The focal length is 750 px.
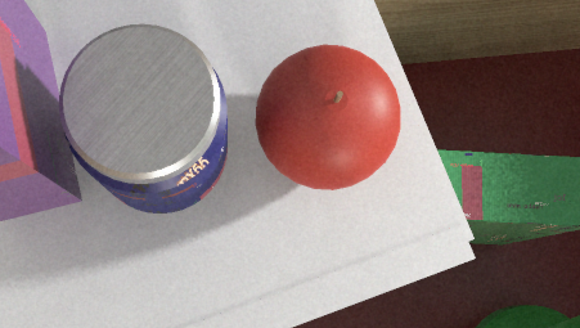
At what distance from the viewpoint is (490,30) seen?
0.800m

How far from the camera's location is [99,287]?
35.9 cm

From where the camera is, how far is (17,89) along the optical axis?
0.278m

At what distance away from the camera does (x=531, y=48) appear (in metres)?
0.883

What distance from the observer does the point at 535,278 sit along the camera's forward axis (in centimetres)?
85.4

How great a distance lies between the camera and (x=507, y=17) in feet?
2.510

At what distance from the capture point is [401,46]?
82.1 centimetres

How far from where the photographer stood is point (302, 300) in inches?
14.40

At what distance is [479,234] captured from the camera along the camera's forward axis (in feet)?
2.474
